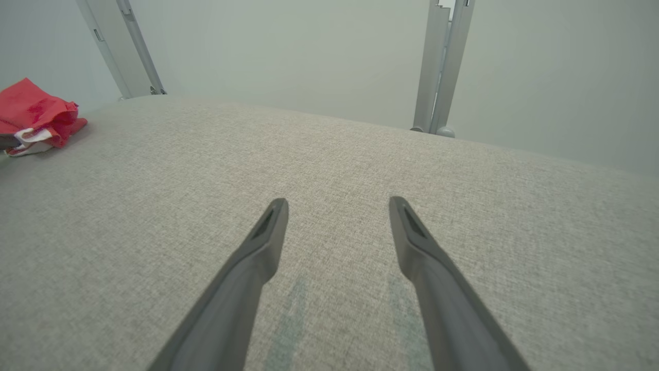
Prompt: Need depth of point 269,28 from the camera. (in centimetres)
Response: 58.2

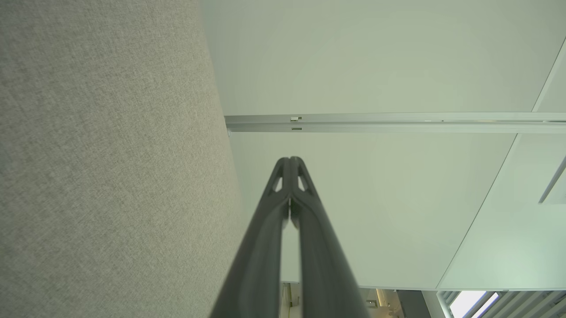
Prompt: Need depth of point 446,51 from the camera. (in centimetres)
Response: 54.8

